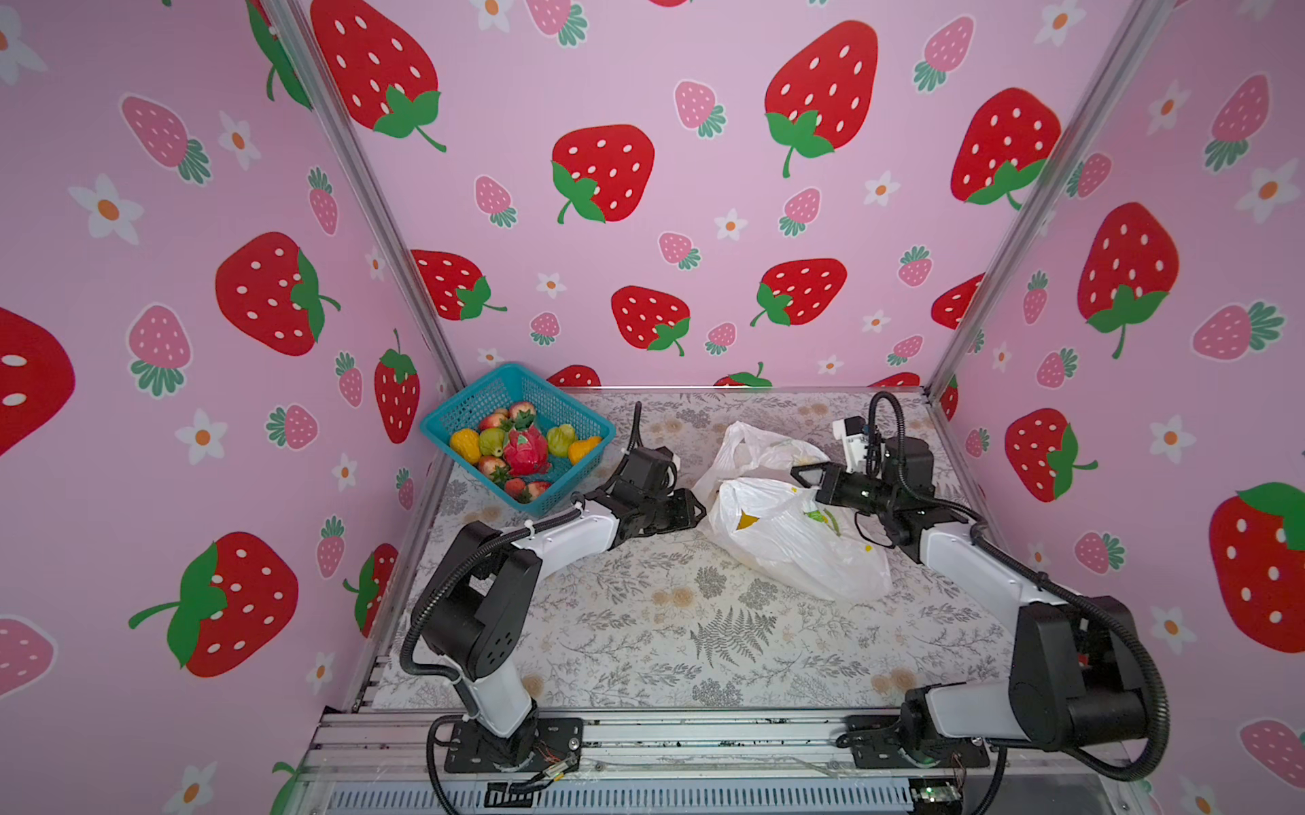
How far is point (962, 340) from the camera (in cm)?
113.8
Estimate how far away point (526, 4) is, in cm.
71.1
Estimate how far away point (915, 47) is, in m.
0.75
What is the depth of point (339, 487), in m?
0.82
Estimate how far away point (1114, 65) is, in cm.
74.0
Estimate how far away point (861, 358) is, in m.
1.21
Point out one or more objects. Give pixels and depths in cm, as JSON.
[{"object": "small red fake strawberry", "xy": [496, 468], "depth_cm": 102.4}, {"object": "yellow fake lemon", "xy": [466, 441], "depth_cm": 106.7}, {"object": "red fake apple", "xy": [491, 422], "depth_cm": 111.0}, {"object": "aluminium base rail frame", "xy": [811, 762], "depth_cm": 74.5}]
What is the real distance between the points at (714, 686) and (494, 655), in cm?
44.8
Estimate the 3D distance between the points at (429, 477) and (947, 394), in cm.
125.8
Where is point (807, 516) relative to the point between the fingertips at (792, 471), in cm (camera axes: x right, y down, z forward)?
0.8, 6.9, -6.3
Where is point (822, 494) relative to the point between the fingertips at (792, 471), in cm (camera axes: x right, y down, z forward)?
2.4, 3.1, -8.9
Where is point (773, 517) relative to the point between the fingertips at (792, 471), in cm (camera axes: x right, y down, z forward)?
-5.3, 6.7, -9.0
